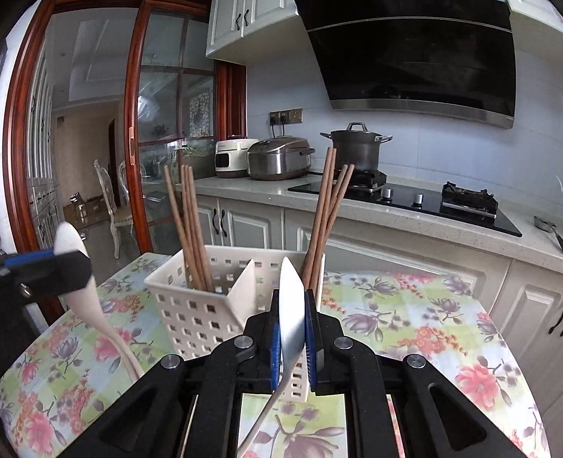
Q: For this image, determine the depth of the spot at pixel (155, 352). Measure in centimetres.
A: The spot at pixel (155, 352) sits about 26.3 cm away.
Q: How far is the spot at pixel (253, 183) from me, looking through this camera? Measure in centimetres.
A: 106.4 cm from the camera.
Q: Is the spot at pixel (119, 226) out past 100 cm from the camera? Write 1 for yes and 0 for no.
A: 1
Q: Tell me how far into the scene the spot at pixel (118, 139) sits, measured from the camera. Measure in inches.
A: Around 148.7 in.
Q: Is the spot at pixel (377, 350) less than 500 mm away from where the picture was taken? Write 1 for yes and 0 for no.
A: 1
